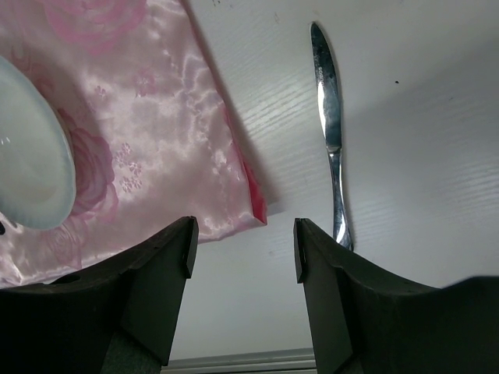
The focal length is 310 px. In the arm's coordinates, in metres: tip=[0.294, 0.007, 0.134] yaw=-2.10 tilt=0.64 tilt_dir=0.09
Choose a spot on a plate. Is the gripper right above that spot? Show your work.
Plate: at (37, 165)
Spot straight below the gripper: (308, 159)
Gap right in the picture ≈ -0.341 m
Gap up in the picture ≈ -0.043 m
Picture right, in the arm's axes = (cos(yaw), sin(yaw)) = (cos(-2.10), sin(-2.10)) = (-0.505, -0.863)
Picture up, in the arm's axes = (-sin(yaw), cos(yaw)) = (0.863, -0.505)
Move = gap right × picture right + gap up × picture up = -0.341 × (-0.505, -0.863) + (-0.043) × (0.863, -0.505) = (0.135, 0.316) m
Goal = tip + move = (0.294, 0.007) + (0.135, 0.316) = (0.429, 0.323) m
Length of the move = √(0.135² + 0.316²) = 0.344 m
Lined up (within 0.02 m)? 0.344 ≥ 0.02, so no
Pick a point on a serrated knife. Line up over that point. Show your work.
Serrated knife: at (326, 78)
Spot straight below the gripper: (308, 159)
Gap right in the picture ≈ 0.010 m
Gap up in the picture ≈ 0.064 m
Picture right, in the arm's axes = (cos(yaw), sin(yaw)) = (cos(-2.10), sin(-2.10)) = (-0.505, -0.863)
Picture up, in the arm's axes = (-sin(yaw), cos(yaw)) = (0.863, -0.505)
Move = gap right × picture right + gap up × picture up = 0.010 × (-0.505, -0.863) + 0.064 × (0.863, -0.505) = (0.050, -0.041) m
Goal = tip + move = (0.294, 0.007) + (0.050, -0.041) = (0.344, -0.034) m
Length of the move = √(0.050² + (-0.041)²) = 0.065 m
Already lined up (within 0.02 m)? 0.065 ≥ 0.02, so no
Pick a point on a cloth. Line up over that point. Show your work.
Cloth: at (118, 66)
Spot straight below the gripper: (308, 159)
Gap right in the picture ≈ -0.179 m
Gap up in the picture ≈ 0.072 m
Picture right, in the arm's axes = (cos(yaw), sin(yaw)) = (cos(-2.10), sin(-2.10)) = (-0.505, -0.863)
Picture up, in the arm's axes = (-sin(yaw), cos(yaw)) = (0.863, -0.505)
Move = gap right × picture right + gap up × picture up = -0.179 × (-0.505, -0.863) + 0.072 × (0.863, -0.505) = (0.153, 0.118) m
Goal = tip + move = (0.294, 0.007) + (0.153, 0.118) = (0.447, 0.125) m
Length of the move = √(0.153² + 0.118²) = 0.193 m
Already lined up (within 0.02 m)? 0.193 ≥ 0.02, so no
